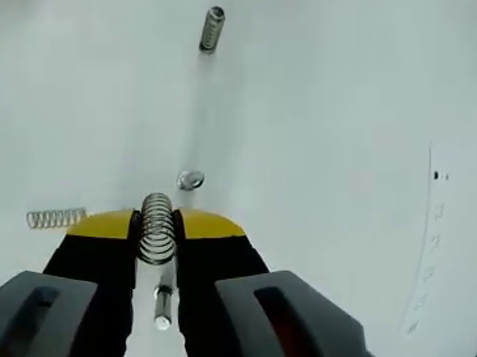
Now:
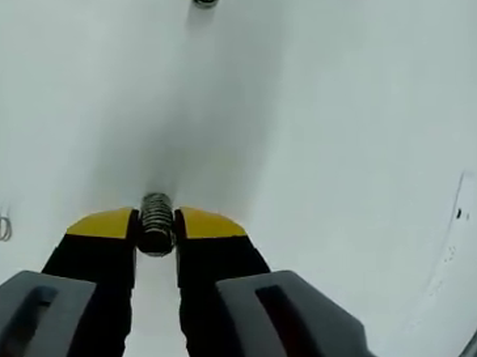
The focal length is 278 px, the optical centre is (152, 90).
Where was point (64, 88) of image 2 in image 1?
[123, 112]
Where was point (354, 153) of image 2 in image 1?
[323, 135]
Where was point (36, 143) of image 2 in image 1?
[106, 150]
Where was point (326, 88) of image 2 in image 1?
[295, 94]
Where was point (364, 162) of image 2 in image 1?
[333, 141]
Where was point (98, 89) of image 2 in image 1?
[147, 111]
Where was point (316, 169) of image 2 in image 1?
[296, 148]
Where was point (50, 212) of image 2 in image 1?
[119, 198]
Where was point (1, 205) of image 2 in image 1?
[79, 200]
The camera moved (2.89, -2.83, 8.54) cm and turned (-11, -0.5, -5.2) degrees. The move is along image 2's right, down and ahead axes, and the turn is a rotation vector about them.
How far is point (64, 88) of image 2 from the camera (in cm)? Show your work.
In image 1: (123, 112)
Lens distortion: small
Corrected for the turn = (123, 112) rotated by (11, 0.5, 5.2) degrees = (126, 56)
Shift in x = 126 - 64 = 62 px
Pixels from centre = 126 - 152 = -26 px
Depth = (focal length × move right - pixels from centre × move ahead) / shift = (278 × 2.89 - (-26) × 8.54) / 62 = (803.42 - (-222.04)) / 62 = 1025.46 / 62 = 16.5 cm
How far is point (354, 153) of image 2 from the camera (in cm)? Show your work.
In image 1: (323, 135)
Lens distortion: too large to triangulate
Estimated depth ≈ 14.5 cm
